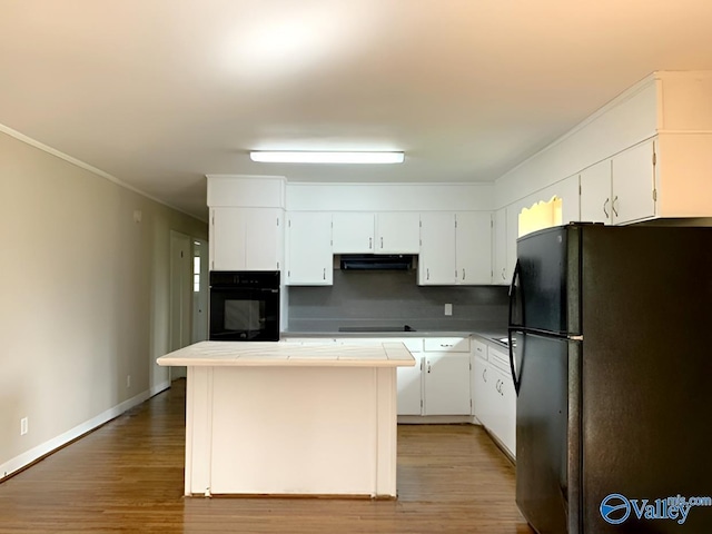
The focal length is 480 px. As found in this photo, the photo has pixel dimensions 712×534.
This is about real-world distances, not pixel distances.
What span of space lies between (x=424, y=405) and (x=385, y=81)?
3.18 m

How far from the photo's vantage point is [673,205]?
2377 millimetres

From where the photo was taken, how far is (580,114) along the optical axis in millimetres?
2893

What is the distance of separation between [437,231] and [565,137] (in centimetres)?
183

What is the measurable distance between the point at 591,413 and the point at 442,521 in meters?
1.11

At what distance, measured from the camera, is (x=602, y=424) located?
212 cm

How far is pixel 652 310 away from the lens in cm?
212

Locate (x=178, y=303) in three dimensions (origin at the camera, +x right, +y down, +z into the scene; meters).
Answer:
(-2.41, 0.49, 6.52)

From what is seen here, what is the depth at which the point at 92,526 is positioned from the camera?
103 inches

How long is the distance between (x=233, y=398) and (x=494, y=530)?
1674mm

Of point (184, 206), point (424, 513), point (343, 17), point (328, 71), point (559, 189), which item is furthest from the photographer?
point (184, 206)

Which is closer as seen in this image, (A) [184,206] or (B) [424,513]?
(B) [424,513]

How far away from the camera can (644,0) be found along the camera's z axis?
1730mm

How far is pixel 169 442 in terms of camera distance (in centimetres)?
402

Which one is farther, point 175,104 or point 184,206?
point 184,206

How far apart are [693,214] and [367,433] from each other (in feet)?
7.03

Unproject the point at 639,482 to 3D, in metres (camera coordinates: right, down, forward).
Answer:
(1.25, 0.95, 2.12)

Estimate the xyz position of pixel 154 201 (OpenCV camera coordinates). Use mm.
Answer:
(-2403, -775, 5703)

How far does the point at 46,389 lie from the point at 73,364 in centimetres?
41

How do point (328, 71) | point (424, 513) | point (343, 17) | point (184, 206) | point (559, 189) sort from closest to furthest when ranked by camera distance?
point (343, 17)
point (328, 71)
point (424, 513)
point (559, 189)
point (184, 206)

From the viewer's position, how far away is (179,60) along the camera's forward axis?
7.22 feet

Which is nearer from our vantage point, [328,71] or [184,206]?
[328,71]

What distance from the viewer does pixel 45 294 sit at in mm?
3643
